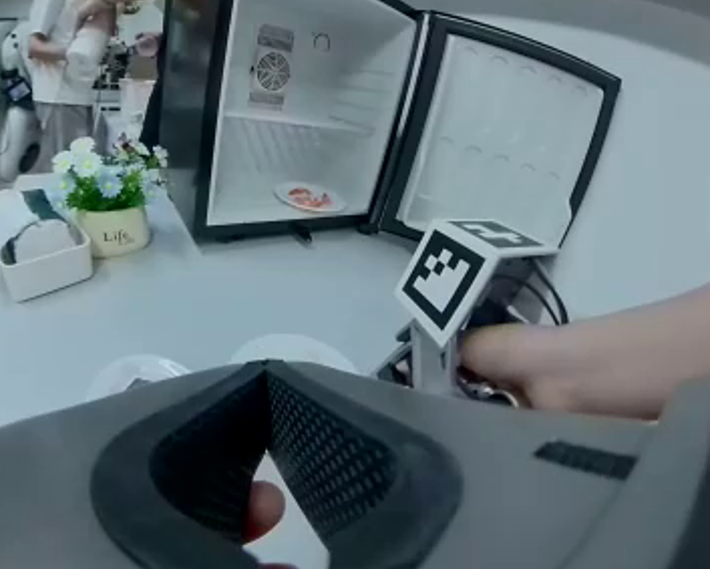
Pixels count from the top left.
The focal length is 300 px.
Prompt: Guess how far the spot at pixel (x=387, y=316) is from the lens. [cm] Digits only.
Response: 49.0

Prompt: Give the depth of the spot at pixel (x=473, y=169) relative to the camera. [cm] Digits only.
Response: 60.8

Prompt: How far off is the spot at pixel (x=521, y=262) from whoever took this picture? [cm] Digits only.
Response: 19.1

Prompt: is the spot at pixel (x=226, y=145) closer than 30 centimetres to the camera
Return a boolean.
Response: False

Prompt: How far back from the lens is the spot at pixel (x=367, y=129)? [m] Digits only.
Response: 0.625

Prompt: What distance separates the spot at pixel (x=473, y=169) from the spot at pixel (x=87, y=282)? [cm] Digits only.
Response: 71.9

